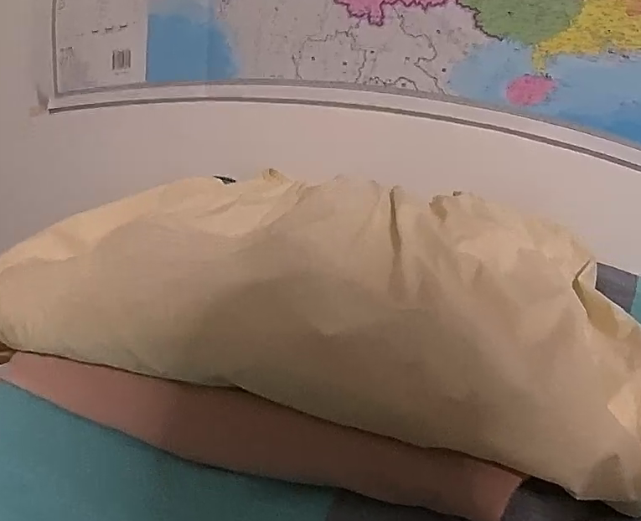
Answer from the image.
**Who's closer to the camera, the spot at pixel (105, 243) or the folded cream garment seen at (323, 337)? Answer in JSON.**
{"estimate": "folded cream garment seen at (323, 337)"}

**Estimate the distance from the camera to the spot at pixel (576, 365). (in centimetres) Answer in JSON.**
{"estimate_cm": 20.7}

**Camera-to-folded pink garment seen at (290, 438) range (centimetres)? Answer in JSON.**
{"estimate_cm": 22.2}

